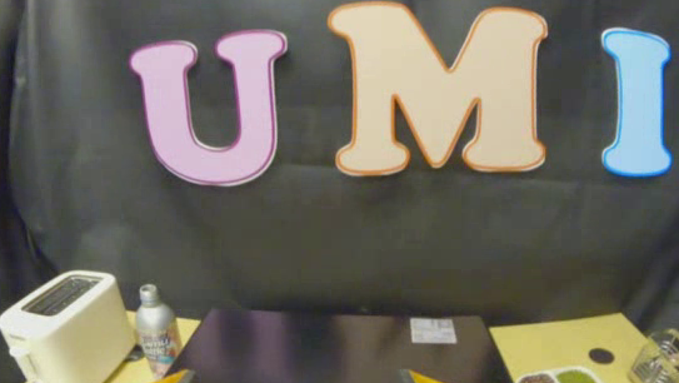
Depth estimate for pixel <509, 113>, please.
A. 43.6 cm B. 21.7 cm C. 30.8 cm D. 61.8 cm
D
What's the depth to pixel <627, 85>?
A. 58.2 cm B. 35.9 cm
A
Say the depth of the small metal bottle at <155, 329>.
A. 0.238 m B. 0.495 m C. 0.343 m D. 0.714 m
B
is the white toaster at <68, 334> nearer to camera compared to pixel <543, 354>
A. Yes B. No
A
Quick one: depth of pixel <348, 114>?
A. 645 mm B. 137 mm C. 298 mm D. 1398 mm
A
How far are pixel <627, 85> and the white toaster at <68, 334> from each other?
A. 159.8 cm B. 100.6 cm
B
